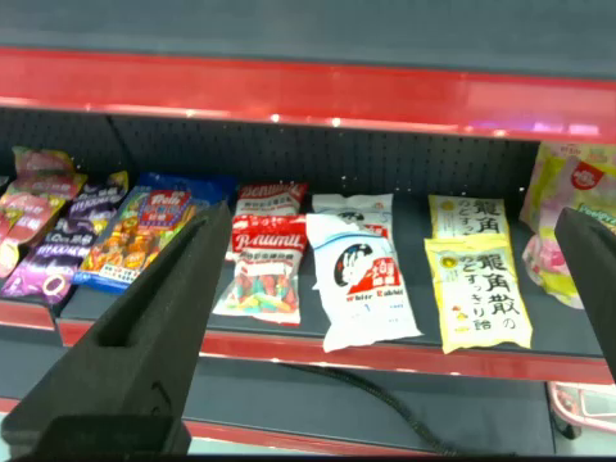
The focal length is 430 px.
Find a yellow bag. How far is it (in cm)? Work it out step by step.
Location: (484, 315)
Opposite edges: (437, 300), (518, 286)
Size in the image = √((518 - 437)² + (300 - 286)²) = 82 px
Actual size ≈ 12.3 cm
Distance from the camera = focal length × actual size / size in the image = 430 × 12.3 / 82 = 64.5 cm
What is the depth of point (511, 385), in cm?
94.6
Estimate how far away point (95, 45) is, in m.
0.293
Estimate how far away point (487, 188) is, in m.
0.731
